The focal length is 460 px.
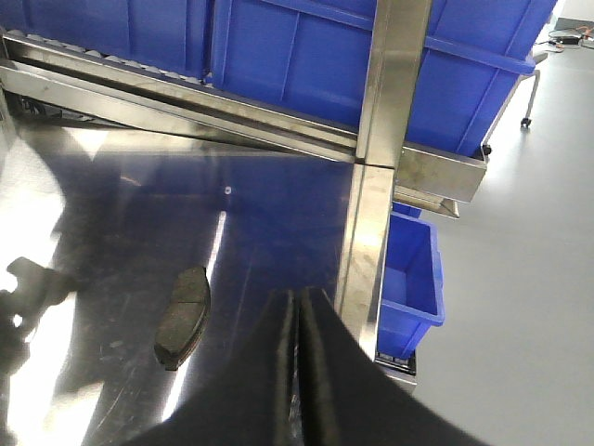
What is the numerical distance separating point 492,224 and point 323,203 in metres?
1.527

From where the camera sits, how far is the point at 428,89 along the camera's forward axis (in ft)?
2.289

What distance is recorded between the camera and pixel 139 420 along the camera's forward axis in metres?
0.338

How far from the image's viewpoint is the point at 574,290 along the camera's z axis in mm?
1631

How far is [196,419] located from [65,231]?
501 mm

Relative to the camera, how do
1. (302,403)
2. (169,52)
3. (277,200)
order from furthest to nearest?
(169,52) → (277,200) → (302,403)

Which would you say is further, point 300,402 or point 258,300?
point 258,300

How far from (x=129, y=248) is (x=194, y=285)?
0.336 ft

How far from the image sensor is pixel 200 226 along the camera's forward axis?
53.1 centimetres

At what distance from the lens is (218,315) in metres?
0.421

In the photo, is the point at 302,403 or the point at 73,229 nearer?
the point at 302,403

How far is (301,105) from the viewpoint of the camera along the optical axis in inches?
29.52

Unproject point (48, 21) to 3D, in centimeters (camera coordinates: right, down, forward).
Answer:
(-42.9, -32.2, 80.5)

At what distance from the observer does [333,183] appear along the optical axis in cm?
62.8

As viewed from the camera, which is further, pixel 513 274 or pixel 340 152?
pixel 513 274

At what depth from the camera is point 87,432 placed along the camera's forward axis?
32.9cm

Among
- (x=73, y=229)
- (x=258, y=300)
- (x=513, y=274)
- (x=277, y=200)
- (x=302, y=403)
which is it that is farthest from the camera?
(x=513, y=274)

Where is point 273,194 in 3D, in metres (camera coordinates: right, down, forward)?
(-0.030, -0.017, 0.599)

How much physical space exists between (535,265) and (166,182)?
5.118 feet

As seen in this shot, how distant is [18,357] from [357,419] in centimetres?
39.7

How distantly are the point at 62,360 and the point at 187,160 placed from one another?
33.9 cm

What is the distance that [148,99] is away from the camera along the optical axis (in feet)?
2.369

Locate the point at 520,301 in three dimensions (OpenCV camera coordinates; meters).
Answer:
(0.758, 0.319, 1.573)
